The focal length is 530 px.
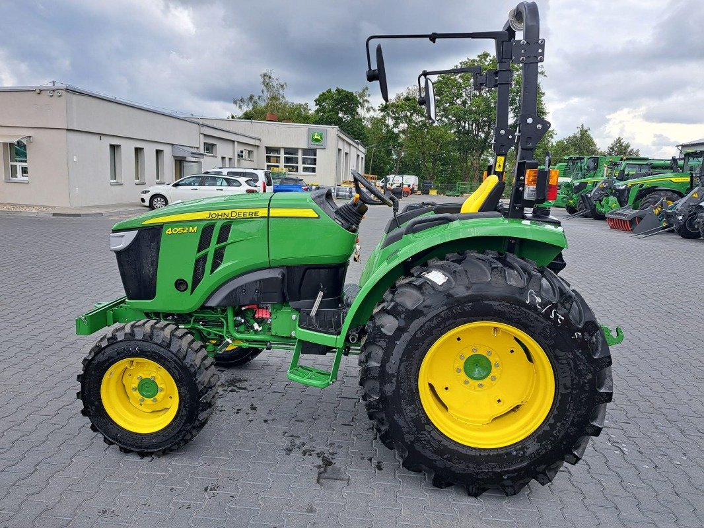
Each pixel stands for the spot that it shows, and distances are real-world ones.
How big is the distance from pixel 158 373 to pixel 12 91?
790 inches

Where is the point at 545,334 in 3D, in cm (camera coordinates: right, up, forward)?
(97, -36, 263)

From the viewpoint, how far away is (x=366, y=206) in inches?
135

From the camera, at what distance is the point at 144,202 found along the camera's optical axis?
67.6ft

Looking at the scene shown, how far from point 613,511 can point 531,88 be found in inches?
90.7

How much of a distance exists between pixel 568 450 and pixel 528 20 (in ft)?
7.56

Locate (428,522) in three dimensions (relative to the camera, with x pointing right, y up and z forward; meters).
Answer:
(0.38, -1.28, 2.61)

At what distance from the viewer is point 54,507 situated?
8.60ft

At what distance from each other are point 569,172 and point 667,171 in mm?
8409

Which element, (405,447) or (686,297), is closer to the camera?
(405,447)

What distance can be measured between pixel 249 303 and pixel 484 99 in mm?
3814

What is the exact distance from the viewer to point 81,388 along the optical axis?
3.06 metres

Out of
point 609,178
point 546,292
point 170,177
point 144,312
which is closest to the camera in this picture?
point 546,292

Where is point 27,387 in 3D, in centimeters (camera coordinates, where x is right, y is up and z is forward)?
(-249, -95, 404)

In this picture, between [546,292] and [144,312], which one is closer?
[546,292]

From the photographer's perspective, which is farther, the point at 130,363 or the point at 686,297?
the point at 686,297

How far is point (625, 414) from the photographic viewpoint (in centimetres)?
391

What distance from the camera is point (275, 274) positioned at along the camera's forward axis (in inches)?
126

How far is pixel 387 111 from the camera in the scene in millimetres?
12000

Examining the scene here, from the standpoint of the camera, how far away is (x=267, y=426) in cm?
355

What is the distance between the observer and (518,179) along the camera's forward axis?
296 cm

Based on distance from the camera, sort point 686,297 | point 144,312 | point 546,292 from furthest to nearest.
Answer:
point 686,297 > point 144,312 > point 546,292

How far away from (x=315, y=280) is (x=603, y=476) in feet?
6.72
